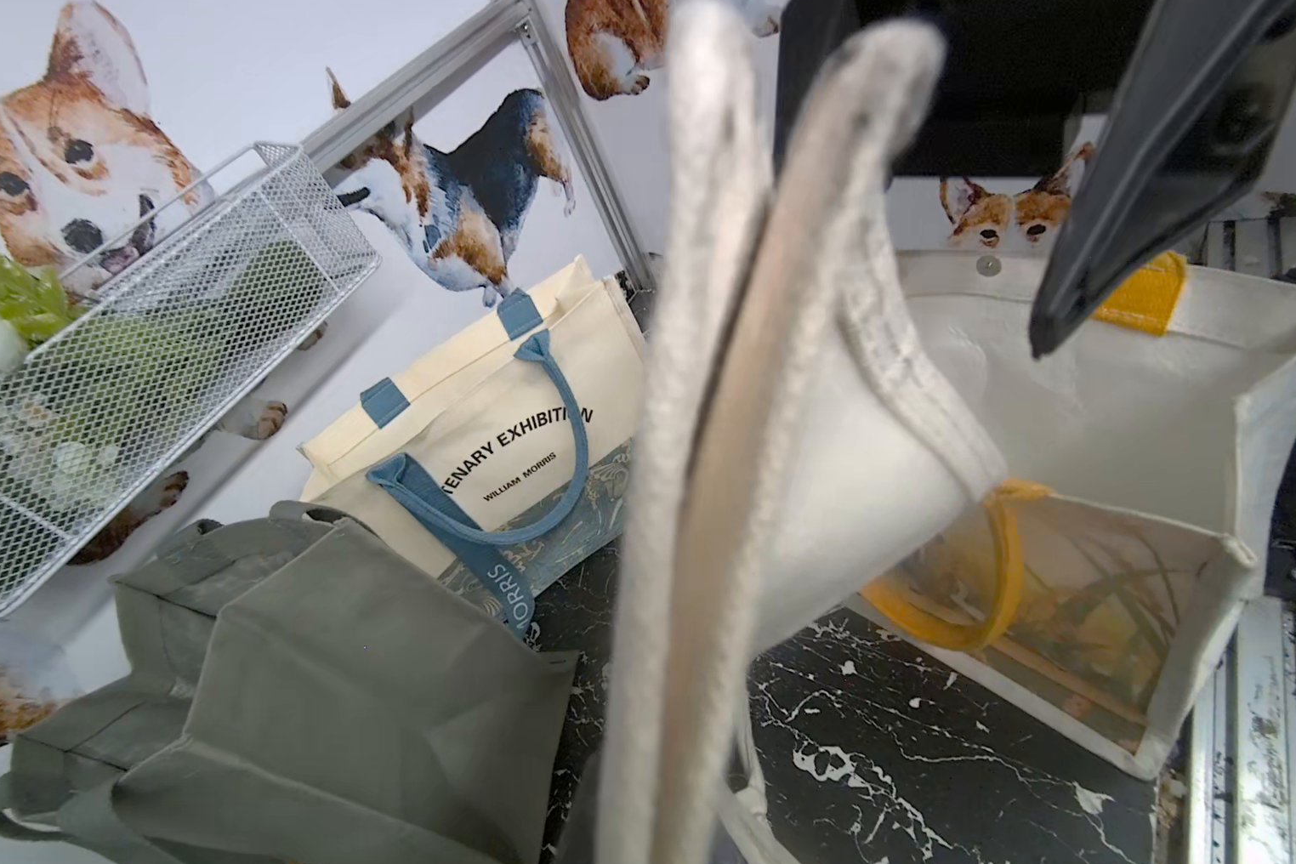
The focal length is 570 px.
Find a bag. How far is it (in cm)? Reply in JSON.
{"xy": [329, 723], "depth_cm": 35.9}
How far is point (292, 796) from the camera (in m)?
0.313
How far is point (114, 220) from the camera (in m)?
0.498
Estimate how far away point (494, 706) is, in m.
0.479
